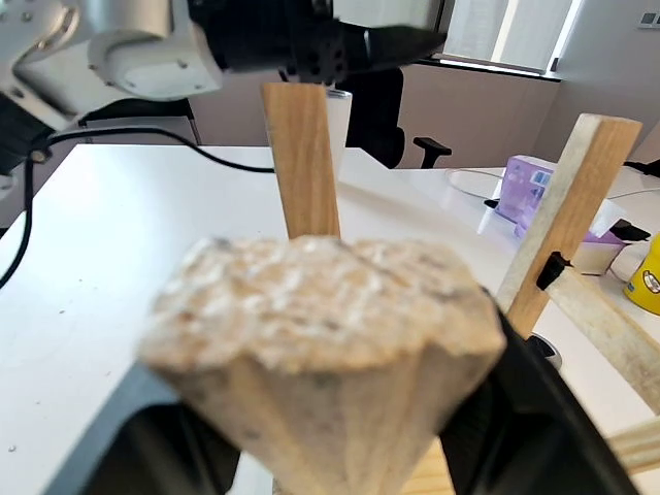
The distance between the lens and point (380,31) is 20.4 cm.
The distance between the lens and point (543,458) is 5.3 cm.
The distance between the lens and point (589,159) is 15.5 cm.
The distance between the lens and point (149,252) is 38.9 cm.
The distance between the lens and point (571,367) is 31.8 cm.
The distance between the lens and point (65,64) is 18.3 cm.
